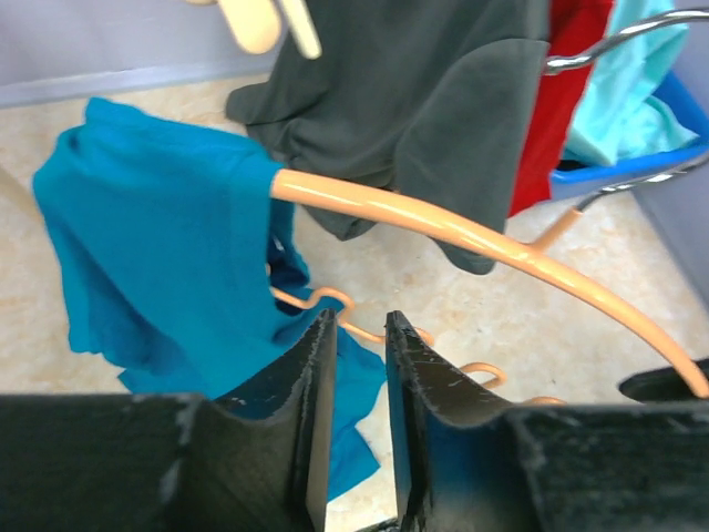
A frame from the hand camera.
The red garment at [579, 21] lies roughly 24.6 cm from the fingertips.
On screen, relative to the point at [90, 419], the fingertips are higher.
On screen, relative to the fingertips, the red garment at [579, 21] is higher.
